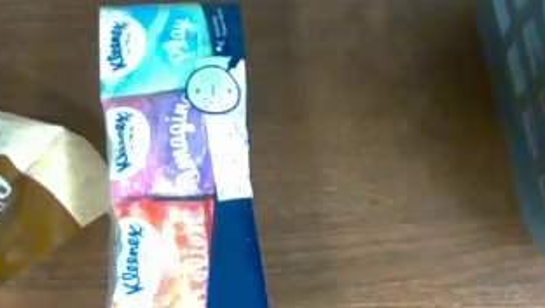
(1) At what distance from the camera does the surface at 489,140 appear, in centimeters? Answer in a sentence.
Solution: The surface at 489,140 has a depth from the camera of 34.3cm.
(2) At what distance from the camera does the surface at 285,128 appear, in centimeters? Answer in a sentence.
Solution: The surface at 285,128 has a depth from the camera of 33.6cm.
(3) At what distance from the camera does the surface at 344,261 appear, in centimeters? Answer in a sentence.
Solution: The surface at 344,261 has a depth from the camera of 31.2cm.
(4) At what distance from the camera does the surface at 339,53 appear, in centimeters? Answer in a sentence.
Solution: The surface at 339,53 has a depth from the camera of 35.6cm.
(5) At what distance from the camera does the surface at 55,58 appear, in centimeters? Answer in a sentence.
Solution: The surface at 55,58 has a depth from the camera of 34.0cm.
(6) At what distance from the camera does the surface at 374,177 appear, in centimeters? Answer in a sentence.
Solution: The surface at 374,177 has a depth from the camera of 32.9cm.
